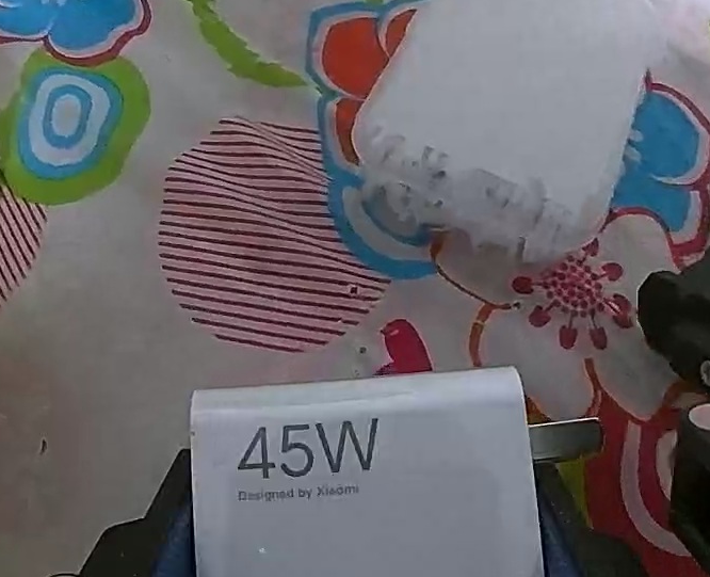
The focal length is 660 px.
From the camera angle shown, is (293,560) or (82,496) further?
(82,496)

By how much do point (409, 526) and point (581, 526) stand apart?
0.088 ft

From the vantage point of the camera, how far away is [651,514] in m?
0.133

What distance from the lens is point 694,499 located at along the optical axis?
0.076 m

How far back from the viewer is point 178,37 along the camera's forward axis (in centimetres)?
17.8

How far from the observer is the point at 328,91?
17.2cm

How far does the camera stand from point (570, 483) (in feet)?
0.446

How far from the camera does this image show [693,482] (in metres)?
0.076

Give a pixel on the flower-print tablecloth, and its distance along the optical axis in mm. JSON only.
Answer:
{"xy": [183, 57], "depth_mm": 175}

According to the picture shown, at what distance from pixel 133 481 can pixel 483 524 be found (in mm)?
78

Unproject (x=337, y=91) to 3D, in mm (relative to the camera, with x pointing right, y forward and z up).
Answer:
(-5, 173, 54)

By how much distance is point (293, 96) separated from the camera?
0.171 meters

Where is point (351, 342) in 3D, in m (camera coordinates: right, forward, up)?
(-0.001, 0.147, -0.012)

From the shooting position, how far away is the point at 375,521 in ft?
0.318

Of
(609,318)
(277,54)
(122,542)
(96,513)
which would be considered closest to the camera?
(122,542)

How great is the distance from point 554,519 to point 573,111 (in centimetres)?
8.9

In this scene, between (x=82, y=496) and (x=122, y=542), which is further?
(x=82, y=496)
